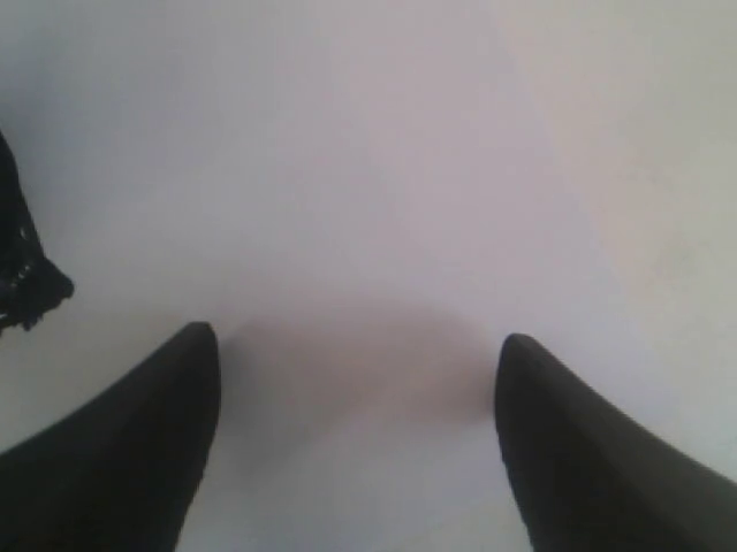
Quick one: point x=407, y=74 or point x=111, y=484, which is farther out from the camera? I think point x=407, y=74.
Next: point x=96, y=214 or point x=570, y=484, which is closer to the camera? Looks like point x=570, y=484.
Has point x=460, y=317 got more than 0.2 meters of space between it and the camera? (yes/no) No.
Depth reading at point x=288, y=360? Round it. I'd say 0.13 meters.
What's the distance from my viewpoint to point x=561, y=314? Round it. The camera is 0.13 meters from point x=561, y=314.
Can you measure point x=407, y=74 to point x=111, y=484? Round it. Looks like 0.11 meters.
